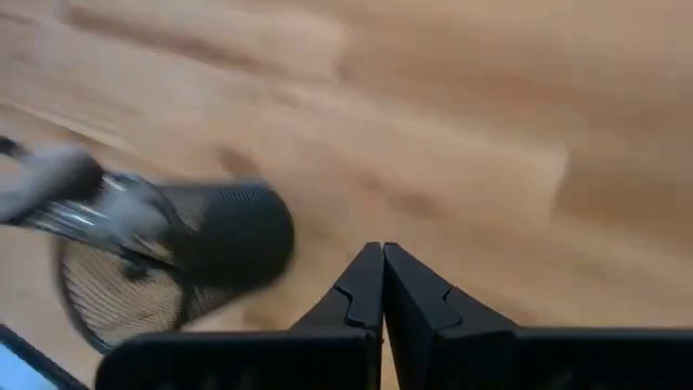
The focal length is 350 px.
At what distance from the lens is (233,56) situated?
0.835 ft

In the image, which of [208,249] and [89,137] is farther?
[89,137]

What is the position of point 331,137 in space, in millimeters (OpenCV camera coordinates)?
(-14, -38, 229)

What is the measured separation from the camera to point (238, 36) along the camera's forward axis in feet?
0.825

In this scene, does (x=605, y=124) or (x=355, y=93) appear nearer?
(x=605, y=124)

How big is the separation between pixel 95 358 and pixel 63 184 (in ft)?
0.909

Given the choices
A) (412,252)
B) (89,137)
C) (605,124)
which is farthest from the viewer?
(89,137)

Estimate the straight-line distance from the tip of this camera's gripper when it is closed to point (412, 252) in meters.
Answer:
0.109

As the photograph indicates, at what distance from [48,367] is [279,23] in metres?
0.409

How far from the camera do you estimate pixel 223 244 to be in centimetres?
18.5

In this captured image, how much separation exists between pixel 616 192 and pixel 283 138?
0.197 meters

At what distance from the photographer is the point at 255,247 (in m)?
0.206

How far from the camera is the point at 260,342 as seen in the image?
3.4cm

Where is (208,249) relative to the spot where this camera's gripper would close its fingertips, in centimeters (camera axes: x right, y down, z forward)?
(-8.4, 0.9, 6.7)

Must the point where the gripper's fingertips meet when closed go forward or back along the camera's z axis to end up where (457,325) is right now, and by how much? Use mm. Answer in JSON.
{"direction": "back", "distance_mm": 50}

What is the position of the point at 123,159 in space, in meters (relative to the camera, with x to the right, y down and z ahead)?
(-0.199, -0.031, 0.301)

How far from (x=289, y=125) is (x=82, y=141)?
0.221 m

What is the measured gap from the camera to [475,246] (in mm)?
200

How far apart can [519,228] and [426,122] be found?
79mm

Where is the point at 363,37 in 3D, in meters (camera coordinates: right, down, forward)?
(0.006, -0.098, 0.218)

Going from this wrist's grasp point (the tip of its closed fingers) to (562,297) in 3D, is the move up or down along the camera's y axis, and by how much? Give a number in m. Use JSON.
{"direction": "down", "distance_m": 0.036}

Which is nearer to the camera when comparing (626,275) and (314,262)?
(626,275)

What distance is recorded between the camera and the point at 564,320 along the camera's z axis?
18.6 cm

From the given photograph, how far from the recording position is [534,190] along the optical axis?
7.40 inches

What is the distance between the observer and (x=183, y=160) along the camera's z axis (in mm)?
277

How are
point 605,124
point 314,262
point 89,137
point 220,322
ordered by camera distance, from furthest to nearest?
point 89,137 → point 220,322 → point 314,262 → point 605,124

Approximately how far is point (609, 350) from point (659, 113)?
0.187 metres
